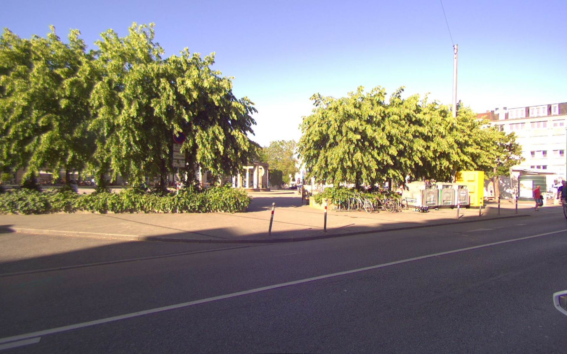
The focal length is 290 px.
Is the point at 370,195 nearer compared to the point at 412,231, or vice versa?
the point at 412,231

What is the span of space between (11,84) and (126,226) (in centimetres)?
652

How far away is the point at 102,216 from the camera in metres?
11.1

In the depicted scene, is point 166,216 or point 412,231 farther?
point 166,216

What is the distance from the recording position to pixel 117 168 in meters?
12.4

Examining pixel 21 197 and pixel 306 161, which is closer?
pixel 21 197

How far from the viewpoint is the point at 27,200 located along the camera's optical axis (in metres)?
11.8

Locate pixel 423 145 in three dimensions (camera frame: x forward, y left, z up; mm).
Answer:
(18601, -8803, 2049)

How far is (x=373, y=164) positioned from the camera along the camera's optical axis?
15.6 metres

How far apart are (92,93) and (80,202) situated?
14.6ft

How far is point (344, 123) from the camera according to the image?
1580cm

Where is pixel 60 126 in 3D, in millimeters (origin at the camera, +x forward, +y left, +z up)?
(11553, 8948, 1989)

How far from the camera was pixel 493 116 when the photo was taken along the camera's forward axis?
7089 cm

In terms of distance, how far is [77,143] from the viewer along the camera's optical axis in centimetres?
1208

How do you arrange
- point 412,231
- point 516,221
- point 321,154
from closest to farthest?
1. point 412,231
2. point 516,221
3. point 321,154

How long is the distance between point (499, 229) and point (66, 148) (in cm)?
1643

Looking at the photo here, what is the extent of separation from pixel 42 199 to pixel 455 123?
22.4 metres

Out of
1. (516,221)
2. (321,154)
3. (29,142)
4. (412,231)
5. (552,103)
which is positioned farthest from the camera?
(552,103)

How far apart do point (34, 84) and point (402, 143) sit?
17761 mm

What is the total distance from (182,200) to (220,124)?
151 inches

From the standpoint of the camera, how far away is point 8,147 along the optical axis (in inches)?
437

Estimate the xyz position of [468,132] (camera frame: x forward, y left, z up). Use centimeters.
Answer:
(2061, -1298, 316)

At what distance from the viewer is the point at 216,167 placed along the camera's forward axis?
536 inches
